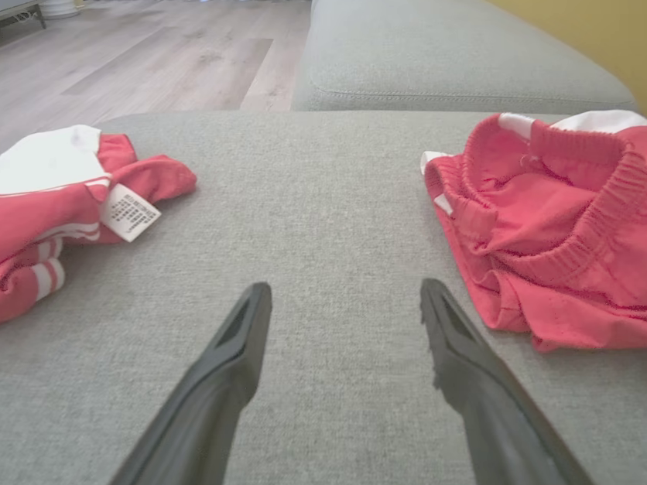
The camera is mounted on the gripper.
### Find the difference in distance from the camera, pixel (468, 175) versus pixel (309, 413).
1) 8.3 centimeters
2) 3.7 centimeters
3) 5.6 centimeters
3)

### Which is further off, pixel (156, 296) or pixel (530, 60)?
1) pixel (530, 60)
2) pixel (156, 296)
1)

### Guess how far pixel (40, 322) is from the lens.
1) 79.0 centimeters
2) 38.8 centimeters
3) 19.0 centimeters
3)

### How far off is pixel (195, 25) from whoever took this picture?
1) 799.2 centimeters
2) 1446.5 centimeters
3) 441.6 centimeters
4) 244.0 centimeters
4)

